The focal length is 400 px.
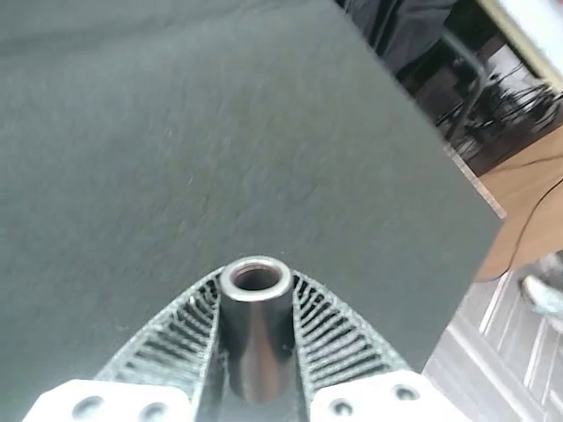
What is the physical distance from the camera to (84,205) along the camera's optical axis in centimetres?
20.5

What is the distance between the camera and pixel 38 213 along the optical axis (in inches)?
7.60

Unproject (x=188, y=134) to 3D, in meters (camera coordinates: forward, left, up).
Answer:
(0.256, 0.056, 0.045)

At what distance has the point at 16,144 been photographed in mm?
202

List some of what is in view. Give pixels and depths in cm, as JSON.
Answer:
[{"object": "steel sleeve", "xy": [255, 334], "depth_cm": 10.6}]

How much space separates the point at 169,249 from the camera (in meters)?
0.22

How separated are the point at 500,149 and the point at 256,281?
1458 mm

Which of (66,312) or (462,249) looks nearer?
(66,312)

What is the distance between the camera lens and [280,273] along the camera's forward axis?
0.11 m

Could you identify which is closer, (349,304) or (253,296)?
(253,296)

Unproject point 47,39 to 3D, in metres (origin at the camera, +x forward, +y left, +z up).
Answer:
(0.239, 0.136, 0.099)

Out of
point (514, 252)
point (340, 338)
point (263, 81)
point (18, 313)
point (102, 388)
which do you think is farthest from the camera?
point (514, 252)

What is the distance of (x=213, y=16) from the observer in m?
0.33

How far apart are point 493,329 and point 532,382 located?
219 millimetres

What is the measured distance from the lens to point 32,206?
0.19 m

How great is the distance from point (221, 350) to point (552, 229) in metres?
1.46

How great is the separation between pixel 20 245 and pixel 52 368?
0.188 feet

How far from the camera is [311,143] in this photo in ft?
1.01
